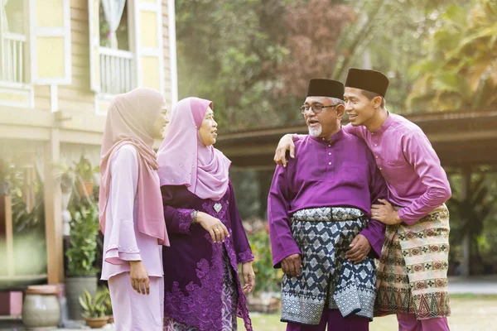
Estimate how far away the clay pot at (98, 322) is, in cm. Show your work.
Endpoints: (84, 319), (109, 317)
Real span: about 30.5 cm
Apparent span = sqrt((109 - 84)^2 + (319 - 317)^2) = 25 px
Focal length: about 880 px
Distance = focal length * real span / apparent span = 880 * 30.5 / 25 = 1073.6 cm
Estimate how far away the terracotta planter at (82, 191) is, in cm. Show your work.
Endpoints: (76, 188), (93, 188)
Real span: about 22.3 cm
Apparent span = 93 - 76 = 17 px
Distance = focal length * real span / apparent span = 880 * 22.3 / 17 = 1154.4 cm
